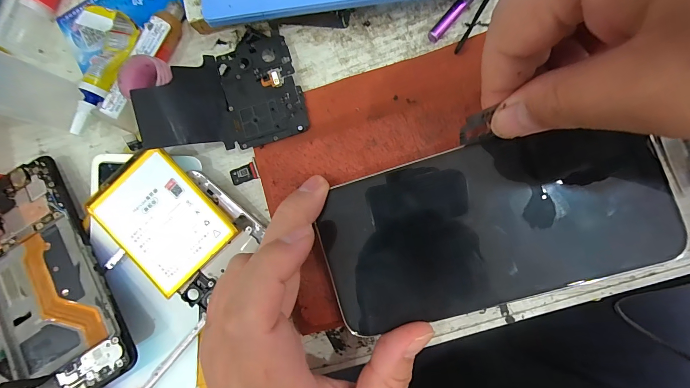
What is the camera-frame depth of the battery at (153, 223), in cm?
19.6
